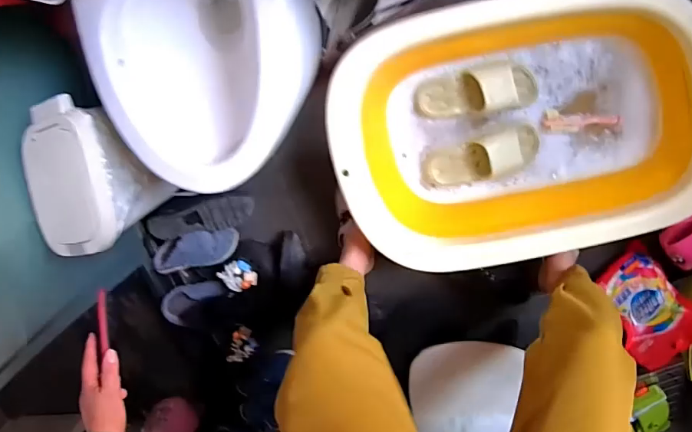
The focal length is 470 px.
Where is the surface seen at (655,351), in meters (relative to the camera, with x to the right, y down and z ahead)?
(0.678, 0.306, 0.854)

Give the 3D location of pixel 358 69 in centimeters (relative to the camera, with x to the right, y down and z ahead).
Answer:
(1.5, -26.7, 83.6)

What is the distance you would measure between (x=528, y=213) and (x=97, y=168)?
32.62 inches

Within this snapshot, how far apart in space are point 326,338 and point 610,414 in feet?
1.337

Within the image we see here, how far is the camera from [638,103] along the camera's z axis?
33.04 inches

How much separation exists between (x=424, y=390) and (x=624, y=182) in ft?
2.095

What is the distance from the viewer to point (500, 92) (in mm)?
877

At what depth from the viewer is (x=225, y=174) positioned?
74.1 cm

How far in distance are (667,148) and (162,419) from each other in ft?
5.236

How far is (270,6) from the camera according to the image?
0.615m

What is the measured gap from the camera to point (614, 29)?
0.765 metres

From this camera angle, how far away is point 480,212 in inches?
33.86

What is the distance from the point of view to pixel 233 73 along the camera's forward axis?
2.719 feet

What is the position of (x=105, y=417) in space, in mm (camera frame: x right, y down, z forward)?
(-275, 209, 435)

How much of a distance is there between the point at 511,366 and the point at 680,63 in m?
0.729

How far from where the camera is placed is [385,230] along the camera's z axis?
2.961ft

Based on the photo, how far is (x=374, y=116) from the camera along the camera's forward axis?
2.931 feet

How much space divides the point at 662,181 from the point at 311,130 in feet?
2.709
